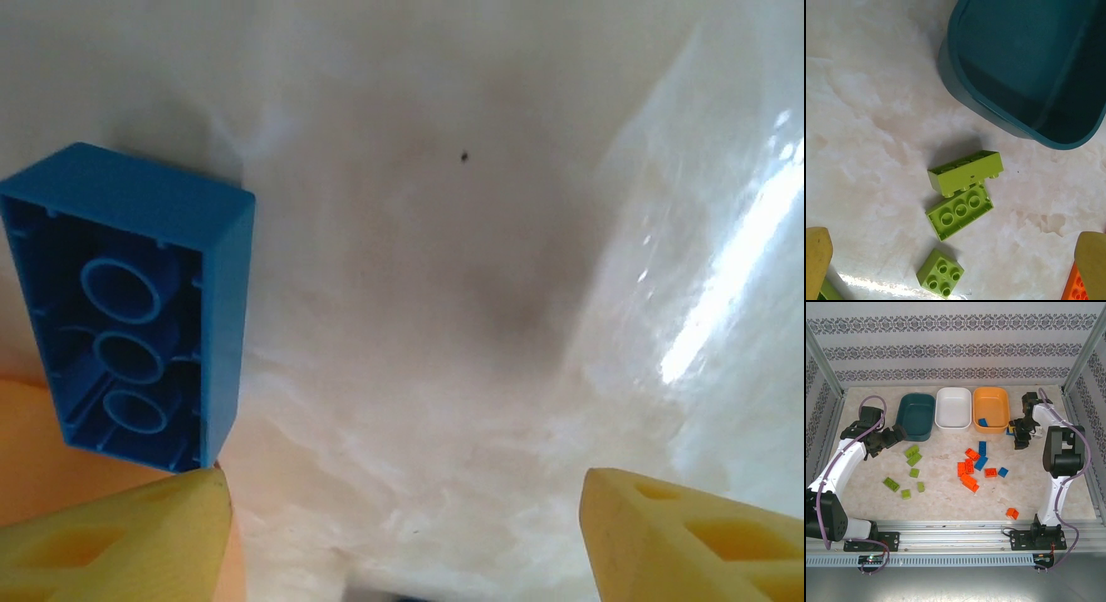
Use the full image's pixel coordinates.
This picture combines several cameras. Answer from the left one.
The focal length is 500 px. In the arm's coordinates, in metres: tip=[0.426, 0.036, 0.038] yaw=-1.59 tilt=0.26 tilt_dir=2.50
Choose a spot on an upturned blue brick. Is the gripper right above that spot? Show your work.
Upturned blue brick: pixel (134, 308)
Where the gripper would land: (422, 383)
Gap right in the picture ≈ -0.048 m
Gap up in the picture ≈ 0.033 m
Picture right, in the arm's axes = (cos(yaw), sin(yaw)) = (cos(-1.59), sin(-1.59)) = (-0.019, -1.000)
Picture up, in the arm's axes = (-sin(yaw), cos(yaw)) = (1.000, -0.019)
Move = gap right × picture right + gap up × picture up = -0.048 × (-0.019, -1.000) + 0.033 × (1.000, -0.019) = (0.034, 0.047) m
Target = tip + move = (0.426, 0.036) + (0.034, 0.047) = (0.460, 0.083) m
Length of the move = √(0.034² + 0.047²) = 0.058 m
Lined up (within 0.02 m)? 0.058 ≥ 0.02, so no
